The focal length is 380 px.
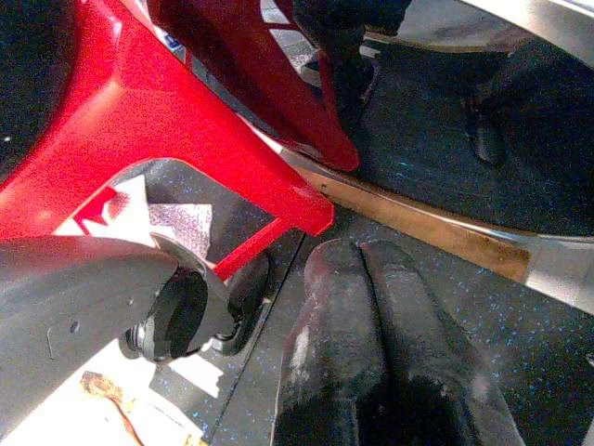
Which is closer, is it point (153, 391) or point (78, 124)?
point (78, 124)

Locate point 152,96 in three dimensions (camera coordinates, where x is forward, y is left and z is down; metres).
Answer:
(0.247, 0.098, -0.084)

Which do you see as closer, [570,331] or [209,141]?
[209,141]

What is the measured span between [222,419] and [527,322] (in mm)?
516

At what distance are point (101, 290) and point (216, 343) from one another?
1.375ft

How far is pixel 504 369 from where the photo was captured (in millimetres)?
563

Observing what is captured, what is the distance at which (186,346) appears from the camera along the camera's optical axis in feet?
1.099

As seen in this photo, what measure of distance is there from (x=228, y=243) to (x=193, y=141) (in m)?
0.392

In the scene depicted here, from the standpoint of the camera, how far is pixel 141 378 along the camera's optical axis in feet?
2.208

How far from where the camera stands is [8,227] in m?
0.248

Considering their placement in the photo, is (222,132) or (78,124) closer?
(78,124)

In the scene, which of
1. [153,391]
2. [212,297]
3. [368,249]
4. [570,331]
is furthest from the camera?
[153,391]

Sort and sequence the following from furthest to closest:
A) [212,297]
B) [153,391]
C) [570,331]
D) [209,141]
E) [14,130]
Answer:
[153,391] > [570,331] > [212,297] > [209,141] > [14,130]

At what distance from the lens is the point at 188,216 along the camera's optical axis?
69.6 centimetres

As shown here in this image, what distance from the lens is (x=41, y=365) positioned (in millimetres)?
182

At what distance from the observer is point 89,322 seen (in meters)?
0.213

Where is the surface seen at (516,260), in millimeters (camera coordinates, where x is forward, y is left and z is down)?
(621, -358, 62)

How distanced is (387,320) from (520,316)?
610mm

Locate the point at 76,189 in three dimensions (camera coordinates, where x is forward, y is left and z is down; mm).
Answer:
(258, 155, -23)

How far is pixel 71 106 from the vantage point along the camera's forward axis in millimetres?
232

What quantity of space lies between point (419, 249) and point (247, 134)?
0.384m

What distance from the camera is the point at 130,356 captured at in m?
0.301

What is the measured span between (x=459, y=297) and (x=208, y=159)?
0.461 m
